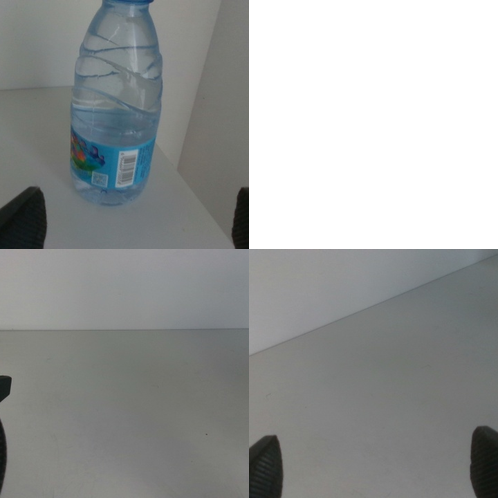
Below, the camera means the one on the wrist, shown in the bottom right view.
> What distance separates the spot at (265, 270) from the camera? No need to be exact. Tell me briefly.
From the lens, the spot at (265, 270) is about 52 cm away.
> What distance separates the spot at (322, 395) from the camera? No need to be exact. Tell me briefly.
From the lens, the spot at (322, 395) is about 52 cm away.
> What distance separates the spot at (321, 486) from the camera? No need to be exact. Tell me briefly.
From the lens, the spot at (321, 486) is about 42 cm away.
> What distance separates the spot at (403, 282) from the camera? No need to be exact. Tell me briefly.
From the lens, the spot at (403, 282) is about 68 cm away.
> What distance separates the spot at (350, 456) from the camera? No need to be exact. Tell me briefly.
From the lens, the spot at (350, 456) is about 44 cm away.
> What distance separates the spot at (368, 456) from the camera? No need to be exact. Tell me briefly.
From the lens, the spot at (368, 456) is about 44 cm away.
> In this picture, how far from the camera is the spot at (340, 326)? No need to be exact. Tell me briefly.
The estimated depth of the spot at (340, 326) from the camera is 65 cm.
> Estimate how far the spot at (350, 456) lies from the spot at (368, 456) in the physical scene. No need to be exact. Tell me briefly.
The spot at (368, 456) and the spot at (350, 456) sit about 3 cm from each other.
